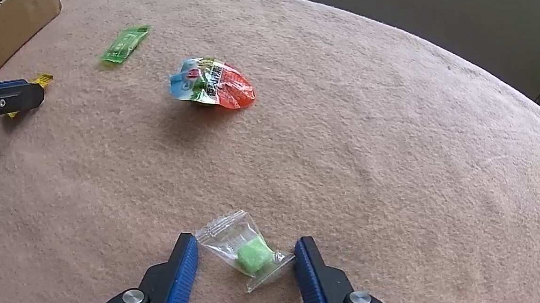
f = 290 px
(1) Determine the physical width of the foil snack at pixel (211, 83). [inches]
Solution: About 1.9 in
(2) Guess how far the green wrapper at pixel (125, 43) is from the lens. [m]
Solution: About 0.196 m
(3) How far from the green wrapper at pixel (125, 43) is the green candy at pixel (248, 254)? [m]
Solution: About 0.180 m
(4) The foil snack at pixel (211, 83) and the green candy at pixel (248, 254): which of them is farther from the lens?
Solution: The foil snack
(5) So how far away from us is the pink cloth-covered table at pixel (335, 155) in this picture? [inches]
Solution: About 5.8 in
